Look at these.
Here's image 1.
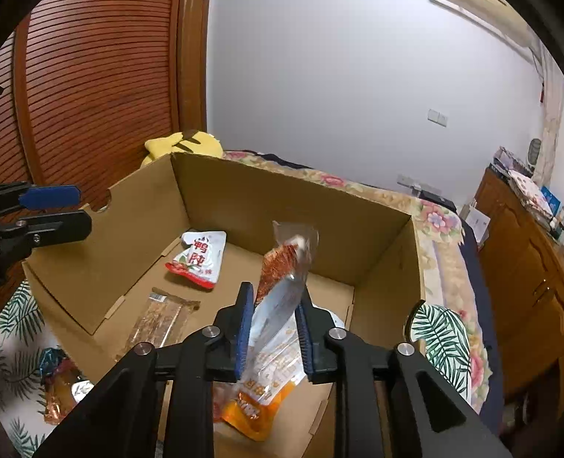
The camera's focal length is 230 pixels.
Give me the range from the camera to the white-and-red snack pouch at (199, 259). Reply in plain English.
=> Somewhere near 279 mm.
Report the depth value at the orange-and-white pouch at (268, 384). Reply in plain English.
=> The camera is 167 mm from the orange-and-white pouch at (268, 384).
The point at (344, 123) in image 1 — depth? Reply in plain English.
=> It's about 1606 mm away.
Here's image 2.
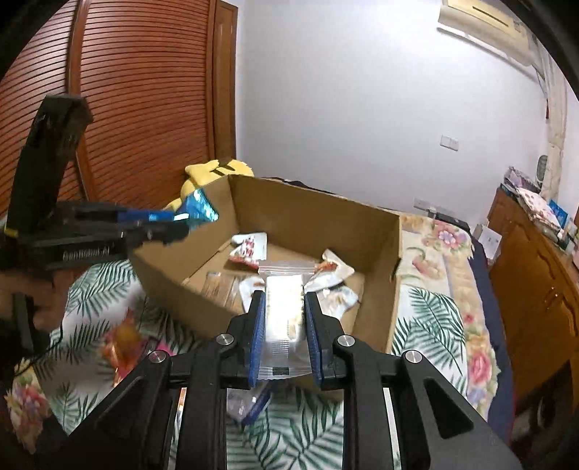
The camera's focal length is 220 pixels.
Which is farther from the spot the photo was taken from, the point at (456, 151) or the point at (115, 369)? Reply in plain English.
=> The point at (456, 151) is the more distant one.
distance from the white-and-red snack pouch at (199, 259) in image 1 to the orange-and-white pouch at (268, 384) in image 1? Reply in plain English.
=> About 178 mm apart.
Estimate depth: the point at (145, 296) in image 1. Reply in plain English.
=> It's 235 mm away.
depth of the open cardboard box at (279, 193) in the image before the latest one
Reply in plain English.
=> That's 247 mm.
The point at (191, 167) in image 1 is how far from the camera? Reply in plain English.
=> It's 271 mm away.
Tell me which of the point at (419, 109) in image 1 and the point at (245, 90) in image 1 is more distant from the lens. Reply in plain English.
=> the point at (245, 90) in image 1
